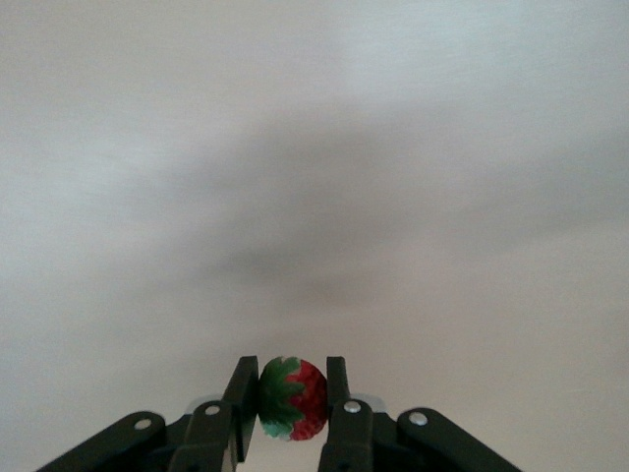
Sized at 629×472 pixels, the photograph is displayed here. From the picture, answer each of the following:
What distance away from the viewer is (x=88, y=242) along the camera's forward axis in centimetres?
31.7

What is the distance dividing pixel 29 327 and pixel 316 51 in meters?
0.367

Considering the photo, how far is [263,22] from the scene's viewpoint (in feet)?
0.772

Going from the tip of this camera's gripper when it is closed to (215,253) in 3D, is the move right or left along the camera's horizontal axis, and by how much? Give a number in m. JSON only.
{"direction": "left", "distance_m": 0.070}

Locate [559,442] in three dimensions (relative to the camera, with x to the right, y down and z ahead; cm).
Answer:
(20.7, 17.5, 32.1)

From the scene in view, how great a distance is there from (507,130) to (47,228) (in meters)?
0.362

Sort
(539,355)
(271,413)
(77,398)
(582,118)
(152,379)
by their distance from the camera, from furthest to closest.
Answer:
(77,398) > (152,379) > (539,355) > (582,118) > (271,413)

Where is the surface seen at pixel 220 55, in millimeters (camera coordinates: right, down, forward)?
(-63, -119, 247)

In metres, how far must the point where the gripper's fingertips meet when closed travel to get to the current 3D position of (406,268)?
0.147

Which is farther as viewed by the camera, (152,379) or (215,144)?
(152,379)

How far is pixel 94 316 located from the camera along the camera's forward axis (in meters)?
0.346

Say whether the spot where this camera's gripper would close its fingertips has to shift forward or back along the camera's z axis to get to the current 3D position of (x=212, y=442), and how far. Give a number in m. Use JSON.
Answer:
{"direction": "back", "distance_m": 0.066}

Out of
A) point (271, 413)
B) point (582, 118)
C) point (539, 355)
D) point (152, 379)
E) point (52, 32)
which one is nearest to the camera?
point (271, 413)

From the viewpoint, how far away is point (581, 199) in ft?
0.809

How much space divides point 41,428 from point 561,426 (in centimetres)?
52.2

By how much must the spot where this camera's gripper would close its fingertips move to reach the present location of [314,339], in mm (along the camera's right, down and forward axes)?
(8, 26, 155)

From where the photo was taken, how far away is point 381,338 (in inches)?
12.17

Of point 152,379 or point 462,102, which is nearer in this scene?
point 462,102

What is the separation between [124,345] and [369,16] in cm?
34.1

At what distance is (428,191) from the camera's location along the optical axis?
26.0cm

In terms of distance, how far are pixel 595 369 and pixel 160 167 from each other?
36.5 centimetres

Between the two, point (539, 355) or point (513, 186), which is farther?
point (539, 355)

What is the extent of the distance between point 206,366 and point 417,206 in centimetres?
23.6

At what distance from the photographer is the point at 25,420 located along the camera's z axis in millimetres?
416

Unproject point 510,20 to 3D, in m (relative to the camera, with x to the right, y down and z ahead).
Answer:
(0.111, -0.125, 0.216)

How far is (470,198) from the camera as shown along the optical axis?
0.257 m

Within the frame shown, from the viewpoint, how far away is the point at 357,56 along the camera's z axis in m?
0.235
